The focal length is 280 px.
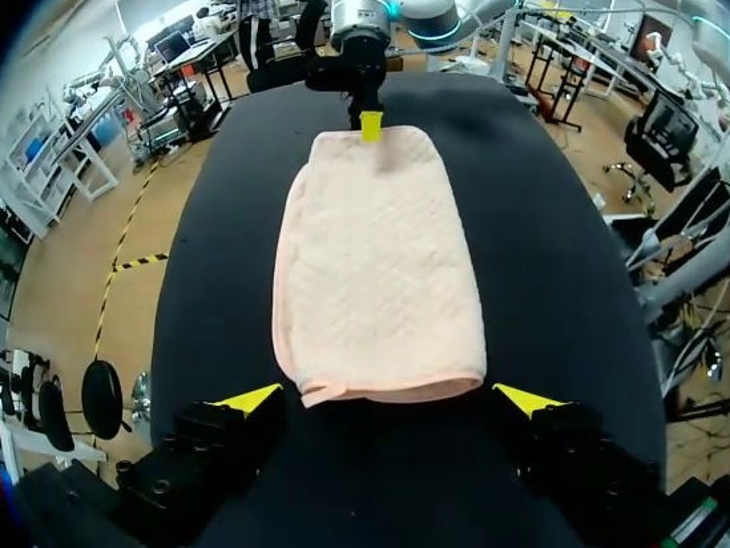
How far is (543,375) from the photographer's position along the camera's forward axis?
234 millimetres

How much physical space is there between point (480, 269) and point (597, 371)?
191mm

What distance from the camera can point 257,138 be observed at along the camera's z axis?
17.67 inches

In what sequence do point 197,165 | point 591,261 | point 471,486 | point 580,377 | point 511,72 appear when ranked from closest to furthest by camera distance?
point 471,486 < point 580,377 < point 591,261 < point 197,165 < point 511,72

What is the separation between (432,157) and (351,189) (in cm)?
11.4

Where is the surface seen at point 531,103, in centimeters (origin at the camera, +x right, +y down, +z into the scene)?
(125.4, -134.7, 160.7)

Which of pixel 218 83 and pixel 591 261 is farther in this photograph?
pixel 218 83

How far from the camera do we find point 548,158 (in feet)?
1.261

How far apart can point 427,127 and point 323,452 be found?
48.6 cm

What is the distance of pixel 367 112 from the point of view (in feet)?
0.969

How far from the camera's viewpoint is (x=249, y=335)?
0.278 m

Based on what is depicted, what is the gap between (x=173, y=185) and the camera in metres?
1.488

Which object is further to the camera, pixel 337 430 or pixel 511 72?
pixel 511 72

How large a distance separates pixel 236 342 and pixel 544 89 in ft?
9.637

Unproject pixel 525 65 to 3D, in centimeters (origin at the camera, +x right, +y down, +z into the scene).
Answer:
(173.6, -236.8, 211.9)

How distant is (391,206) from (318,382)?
0.201 metres

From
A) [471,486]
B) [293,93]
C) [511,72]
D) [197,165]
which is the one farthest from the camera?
[511,72]

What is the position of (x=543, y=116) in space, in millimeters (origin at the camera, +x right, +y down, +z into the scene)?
(1350, -1246, 1611)

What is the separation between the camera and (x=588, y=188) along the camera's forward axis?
1251 mm

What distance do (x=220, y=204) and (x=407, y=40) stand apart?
11.447 ft

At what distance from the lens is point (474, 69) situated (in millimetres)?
1840

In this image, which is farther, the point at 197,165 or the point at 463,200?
the point at 197,165

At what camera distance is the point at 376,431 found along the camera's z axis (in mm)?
229
